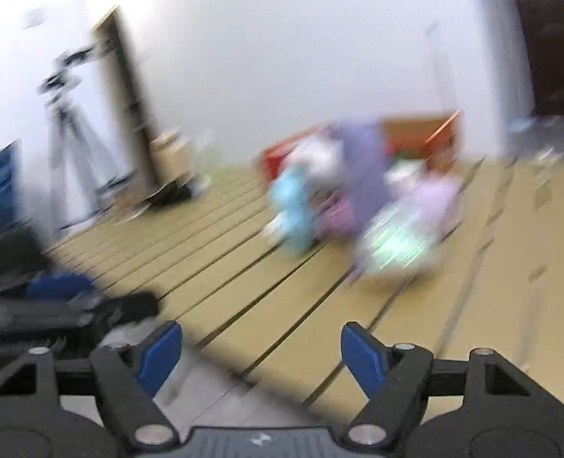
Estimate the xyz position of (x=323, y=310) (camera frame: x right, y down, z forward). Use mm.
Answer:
(36, 70, 308)

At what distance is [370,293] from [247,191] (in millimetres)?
470

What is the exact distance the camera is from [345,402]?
0.21 meters

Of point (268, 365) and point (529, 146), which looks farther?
point (529, 146)

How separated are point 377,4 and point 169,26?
1850 millimetres

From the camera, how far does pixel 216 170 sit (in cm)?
92.3

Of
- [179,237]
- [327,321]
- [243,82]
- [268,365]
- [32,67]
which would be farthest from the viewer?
[243,82]

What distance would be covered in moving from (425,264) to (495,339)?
97 mm

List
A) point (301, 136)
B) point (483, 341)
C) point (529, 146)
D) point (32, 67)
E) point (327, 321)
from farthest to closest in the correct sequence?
point (529, 146)
point (32, 67)
point (301, 136)
point (327, 321)
point (483, 341)

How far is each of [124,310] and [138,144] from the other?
14.261 ft

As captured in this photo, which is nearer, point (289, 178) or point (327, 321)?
point (327, 321)

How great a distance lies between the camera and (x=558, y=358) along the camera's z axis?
179 mm

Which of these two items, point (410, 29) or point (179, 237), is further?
point (410, 29)

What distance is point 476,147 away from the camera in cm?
154.6

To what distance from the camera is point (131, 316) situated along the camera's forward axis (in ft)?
0.61

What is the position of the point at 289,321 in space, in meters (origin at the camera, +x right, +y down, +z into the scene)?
(0.007, 0.079, 0.305)

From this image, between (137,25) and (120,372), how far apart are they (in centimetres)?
363.5

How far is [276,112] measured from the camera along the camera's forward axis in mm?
2291

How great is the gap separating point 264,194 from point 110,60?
4.07m

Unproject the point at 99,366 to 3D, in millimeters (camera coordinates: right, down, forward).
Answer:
(-45, 34, 77)

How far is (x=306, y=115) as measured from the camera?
2.15 meters

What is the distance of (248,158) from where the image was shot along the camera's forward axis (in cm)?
266.7

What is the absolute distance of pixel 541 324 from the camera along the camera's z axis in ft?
0.69
